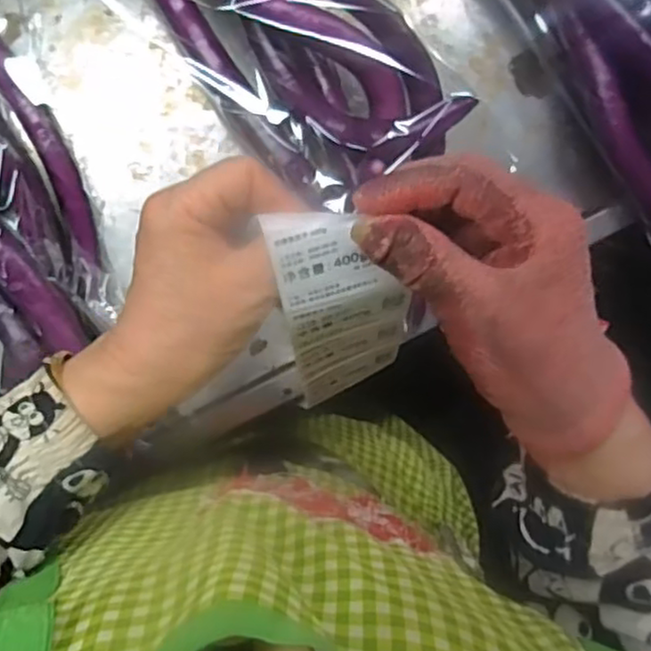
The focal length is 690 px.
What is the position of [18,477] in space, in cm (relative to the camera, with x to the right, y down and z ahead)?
(-12.3, 6.0, 27.3)

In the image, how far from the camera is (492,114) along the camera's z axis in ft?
1.696

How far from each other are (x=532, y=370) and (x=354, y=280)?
8.3 centimetres

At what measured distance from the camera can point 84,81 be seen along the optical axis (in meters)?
0.457

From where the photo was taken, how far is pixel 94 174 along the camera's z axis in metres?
0.462

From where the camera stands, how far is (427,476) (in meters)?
0.562

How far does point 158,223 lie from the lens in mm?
284

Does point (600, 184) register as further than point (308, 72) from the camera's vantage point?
Yes

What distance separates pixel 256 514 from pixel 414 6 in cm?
38.1

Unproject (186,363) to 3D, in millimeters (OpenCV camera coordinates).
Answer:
(-59, 15, 289)

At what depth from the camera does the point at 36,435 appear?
10.89 inches

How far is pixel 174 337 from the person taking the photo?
11.26 inches

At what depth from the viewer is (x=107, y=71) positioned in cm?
46.1

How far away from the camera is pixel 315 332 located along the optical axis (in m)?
0.332

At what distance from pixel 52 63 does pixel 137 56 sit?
0.056m

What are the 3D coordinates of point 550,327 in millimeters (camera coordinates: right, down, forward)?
(85, 0, 268)

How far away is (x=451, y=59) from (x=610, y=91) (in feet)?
0.372

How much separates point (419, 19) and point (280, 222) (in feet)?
0.979

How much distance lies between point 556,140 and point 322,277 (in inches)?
12.54
